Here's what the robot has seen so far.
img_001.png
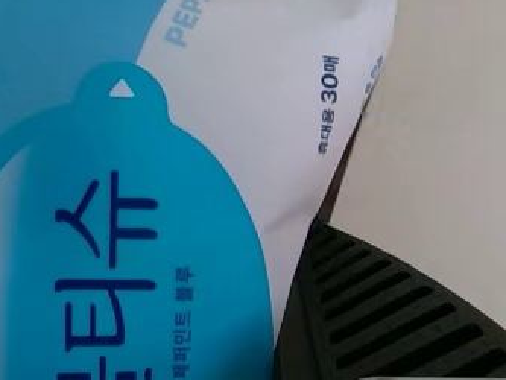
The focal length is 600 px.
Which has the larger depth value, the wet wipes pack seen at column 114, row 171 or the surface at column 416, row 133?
surface at column 416, row 133
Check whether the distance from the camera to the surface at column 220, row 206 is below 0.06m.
no
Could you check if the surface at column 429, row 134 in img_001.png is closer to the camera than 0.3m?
yes
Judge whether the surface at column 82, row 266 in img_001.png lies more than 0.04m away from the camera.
yes
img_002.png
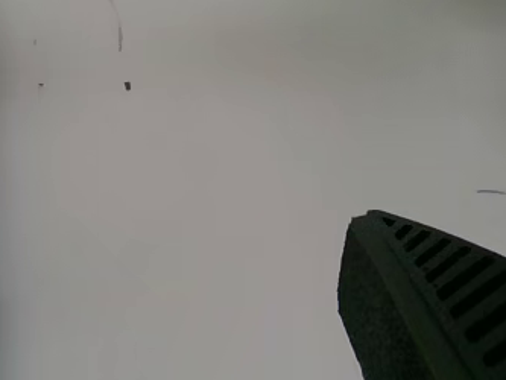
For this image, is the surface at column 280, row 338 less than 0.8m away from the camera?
yes
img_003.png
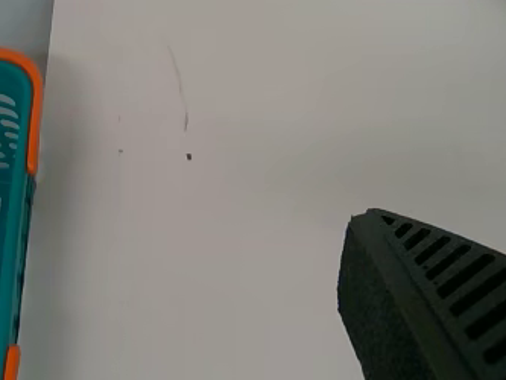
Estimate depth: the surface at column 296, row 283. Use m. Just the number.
0.462
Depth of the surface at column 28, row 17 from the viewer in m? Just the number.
0.638
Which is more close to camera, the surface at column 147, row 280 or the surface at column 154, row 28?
surface at column 147, row 280
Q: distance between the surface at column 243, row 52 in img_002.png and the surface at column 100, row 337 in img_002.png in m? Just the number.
0.212
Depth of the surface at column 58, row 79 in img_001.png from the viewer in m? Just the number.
0.075
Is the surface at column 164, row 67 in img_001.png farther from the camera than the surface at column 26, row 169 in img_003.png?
no
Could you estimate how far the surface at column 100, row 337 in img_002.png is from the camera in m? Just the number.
0.351
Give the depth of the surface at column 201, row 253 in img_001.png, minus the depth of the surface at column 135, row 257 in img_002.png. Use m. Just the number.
-0.282
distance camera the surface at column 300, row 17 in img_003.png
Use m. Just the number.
0.581
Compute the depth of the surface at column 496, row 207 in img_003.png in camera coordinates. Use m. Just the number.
0.514
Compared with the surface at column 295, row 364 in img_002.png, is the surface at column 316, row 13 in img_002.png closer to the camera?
no
